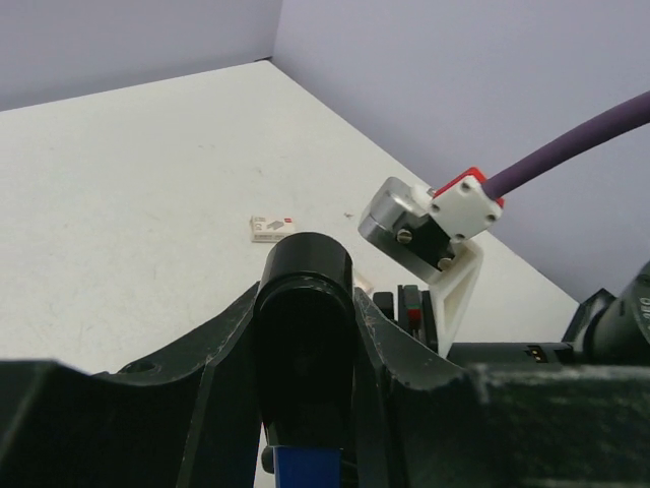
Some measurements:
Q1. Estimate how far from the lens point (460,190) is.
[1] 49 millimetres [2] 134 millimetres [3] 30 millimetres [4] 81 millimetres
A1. [2] 134 millimetres

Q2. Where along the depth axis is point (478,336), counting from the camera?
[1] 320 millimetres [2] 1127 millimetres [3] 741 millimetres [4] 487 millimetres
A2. [4] 487 millimetres

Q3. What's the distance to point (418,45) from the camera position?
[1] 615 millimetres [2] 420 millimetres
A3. [1] 615 millimetres

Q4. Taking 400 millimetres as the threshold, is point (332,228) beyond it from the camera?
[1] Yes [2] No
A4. [1] Yes

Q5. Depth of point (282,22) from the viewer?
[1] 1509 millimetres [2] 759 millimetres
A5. [2] 759 millimetres

